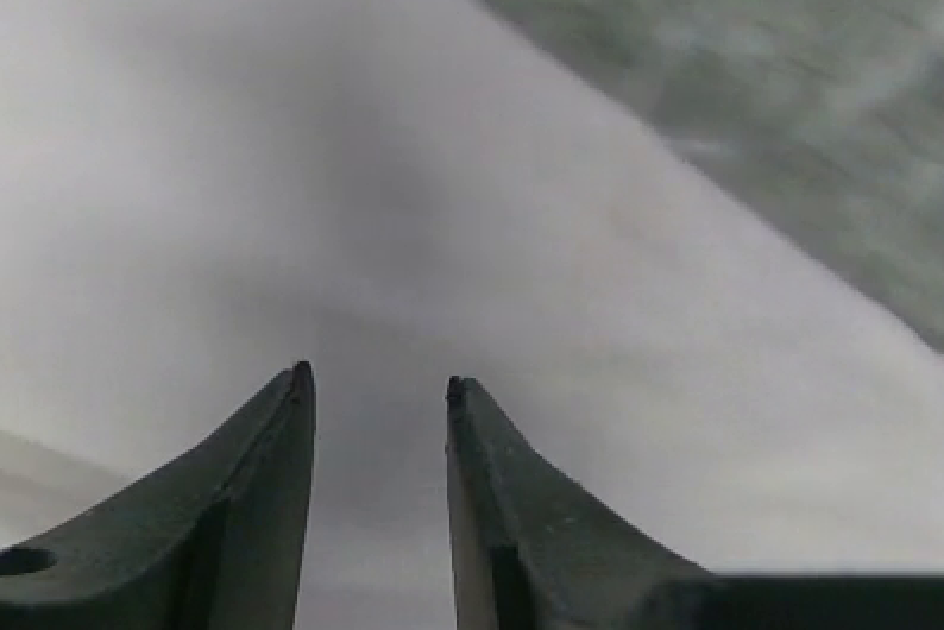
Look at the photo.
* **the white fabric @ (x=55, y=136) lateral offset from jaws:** left: 2.0 inches
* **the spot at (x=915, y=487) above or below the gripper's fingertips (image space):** below
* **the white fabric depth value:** 5.8 inches
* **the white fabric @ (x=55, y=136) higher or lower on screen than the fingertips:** higher
